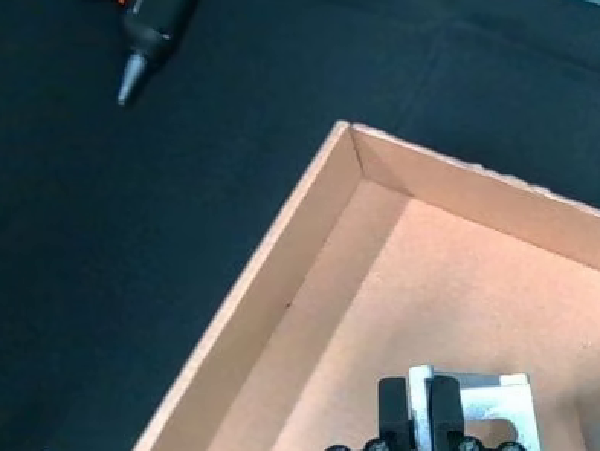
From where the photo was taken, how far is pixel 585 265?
9.06 inches

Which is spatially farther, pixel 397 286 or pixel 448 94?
pixel 448 94

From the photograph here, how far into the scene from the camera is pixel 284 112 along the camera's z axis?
0.965ft

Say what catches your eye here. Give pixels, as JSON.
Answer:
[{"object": "matching bracket", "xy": [490, 408]}]

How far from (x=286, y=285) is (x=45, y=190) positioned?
13.8cm

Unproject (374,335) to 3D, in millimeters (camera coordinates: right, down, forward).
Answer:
(30, 43, 236)

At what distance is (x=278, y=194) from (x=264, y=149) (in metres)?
0.03

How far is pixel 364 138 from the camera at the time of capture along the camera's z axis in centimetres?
23.6

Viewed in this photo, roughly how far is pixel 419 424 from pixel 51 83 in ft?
0.90

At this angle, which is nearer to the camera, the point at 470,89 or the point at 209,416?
the point at 209,416

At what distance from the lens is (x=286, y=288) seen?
0.24m

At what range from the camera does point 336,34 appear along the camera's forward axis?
30.8 cm

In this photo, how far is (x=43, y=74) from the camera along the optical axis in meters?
0.34

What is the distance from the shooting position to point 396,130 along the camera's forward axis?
276 mm

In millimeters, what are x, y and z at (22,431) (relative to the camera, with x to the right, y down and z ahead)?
(-107, 80, 252)

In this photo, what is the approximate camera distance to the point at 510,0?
0.961 feet

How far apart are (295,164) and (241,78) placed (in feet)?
0.20

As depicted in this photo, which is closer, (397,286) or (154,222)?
(397,286)
